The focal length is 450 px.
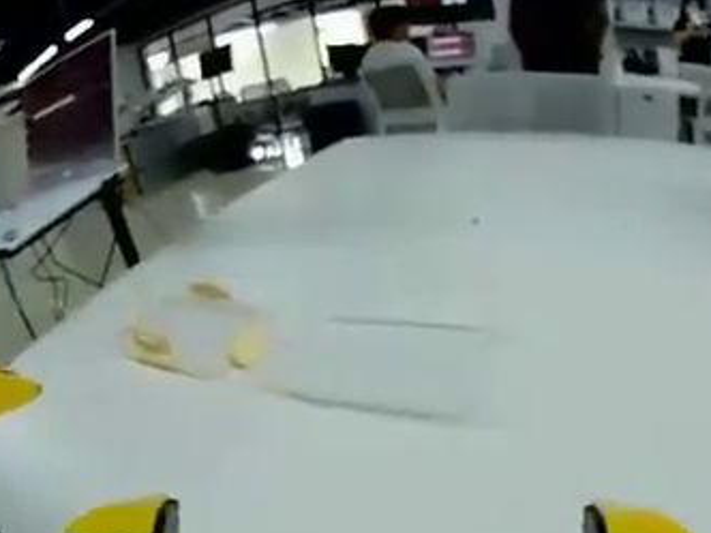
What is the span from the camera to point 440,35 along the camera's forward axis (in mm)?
2976

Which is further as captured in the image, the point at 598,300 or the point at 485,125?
the point at 485,125

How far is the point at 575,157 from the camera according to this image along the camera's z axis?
80.7 centimetres

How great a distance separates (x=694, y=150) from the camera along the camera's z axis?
0.80m

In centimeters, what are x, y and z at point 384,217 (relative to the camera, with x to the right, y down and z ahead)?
(4.1, -7.1, 64.7)

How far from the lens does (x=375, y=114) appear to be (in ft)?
8.38

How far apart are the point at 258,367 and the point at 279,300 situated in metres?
0.11

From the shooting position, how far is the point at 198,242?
709 millimetres

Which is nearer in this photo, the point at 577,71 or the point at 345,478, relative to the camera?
the point at 345,478

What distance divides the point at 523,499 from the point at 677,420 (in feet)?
0.42

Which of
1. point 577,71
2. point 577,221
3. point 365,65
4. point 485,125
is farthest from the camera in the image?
point 365,65

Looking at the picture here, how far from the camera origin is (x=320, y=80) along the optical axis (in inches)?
214.89

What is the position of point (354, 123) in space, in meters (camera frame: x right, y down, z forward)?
(-0.017, -1.456, 4.447)

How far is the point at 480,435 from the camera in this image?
0.27 meters

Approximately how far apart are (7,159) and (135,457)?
6022 millimetres

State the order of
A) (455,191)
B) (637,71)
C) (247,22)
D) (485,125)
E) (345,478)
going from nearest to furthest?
(345,478), (455,191), (485,125), (637,71), (247,22)

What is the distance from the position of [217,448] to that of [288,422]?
5.7 centimetres

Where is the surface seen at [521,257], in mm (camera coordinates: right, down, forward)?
(182, -12, 477)

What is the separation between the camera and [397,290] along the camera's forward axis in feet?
1.50

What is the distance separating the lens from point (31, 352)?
0.49 meters

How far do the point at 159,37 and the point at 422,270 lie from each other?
6.30 meters

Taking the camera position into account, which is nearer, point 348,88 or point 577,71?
point 577,71

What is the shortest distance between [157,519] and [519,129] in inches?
46.22
